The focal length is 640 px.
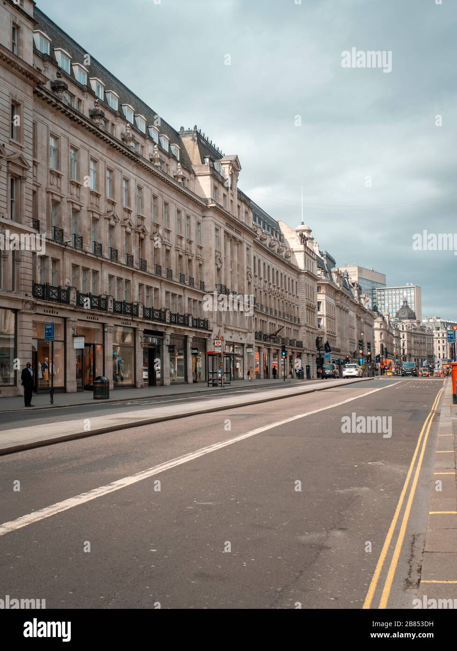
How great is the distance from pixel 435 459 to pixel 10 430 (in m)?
9.16

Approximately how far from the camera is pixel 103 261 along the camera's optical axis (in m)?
39.8

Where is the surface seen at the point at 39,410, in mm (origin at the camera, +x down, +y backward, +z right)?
(2991, -22406, -6657)

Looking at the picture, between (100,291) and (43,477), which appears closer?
(43,477)

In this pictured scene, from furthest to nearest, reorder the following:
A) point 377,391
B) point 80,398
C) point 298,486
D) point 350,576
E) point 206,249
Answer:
point 206,249 > point 377,391 > point 80,398 > point 298,486 > point 350,576

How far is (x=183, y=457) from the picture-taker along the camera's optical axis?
10.2 metres

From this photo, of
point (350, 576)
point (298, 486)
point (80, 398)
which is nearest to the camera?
point (350, 576)

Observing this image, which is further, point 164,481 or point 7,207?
point 7,207

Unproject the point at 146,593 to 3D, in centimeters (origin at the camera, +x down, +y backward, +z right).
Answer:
(184, -437, -56)

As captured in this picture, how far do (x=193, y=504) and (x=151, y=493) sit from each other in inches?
28.8

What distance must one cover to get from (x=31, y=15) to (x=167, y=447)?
2931cm

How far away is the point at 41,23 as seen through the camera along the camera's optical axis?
36.7m

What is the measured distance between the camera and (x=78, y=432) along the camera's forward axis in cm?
1326

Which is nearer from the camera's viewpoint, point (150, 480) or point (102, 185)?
point (150, 480)

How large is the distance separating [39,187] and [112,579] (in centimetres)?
3181

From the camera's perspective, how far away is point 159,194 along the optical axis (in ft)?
163

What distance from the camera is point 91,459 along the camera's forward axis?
33.4 ft

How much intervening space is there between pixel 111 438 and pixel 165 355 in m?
35.2

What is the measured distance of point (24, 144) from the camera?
104ft

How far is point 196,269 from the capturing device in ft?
187

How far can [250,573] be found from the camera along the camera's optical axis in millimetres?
4797

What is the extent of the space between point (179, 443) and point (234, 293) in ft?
180

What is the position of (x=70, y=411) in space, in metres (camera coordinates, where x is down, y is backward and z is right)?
(2.89, -21.42, -5.31)
